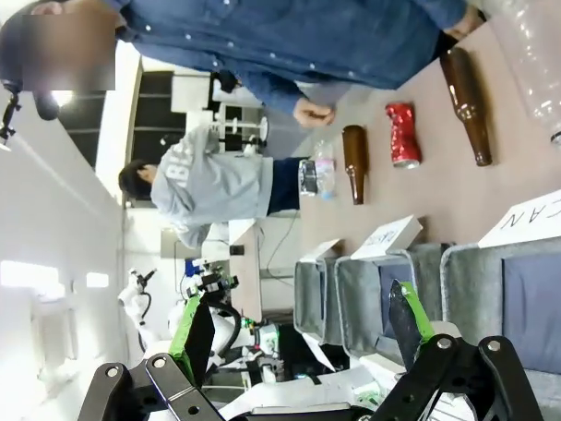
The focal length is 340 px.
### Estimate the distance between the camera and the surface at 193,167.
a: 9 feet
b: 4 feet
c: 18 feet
b

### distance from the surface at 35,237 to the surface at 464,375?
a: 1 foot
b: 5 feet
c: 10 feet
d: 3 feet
c

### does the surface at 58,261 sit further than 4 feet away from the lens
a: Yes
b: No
a

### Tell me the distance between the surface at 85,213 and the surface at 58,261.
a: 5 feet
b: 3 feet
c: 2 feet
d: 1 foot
b

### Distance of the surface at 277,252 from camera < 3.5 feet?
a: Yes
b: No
b

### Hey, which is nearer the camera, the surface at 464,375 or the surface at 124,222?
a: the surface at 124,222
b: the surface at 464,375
b

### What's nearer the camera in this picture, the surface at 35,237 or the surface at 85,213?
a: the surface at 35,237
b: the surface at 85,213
a

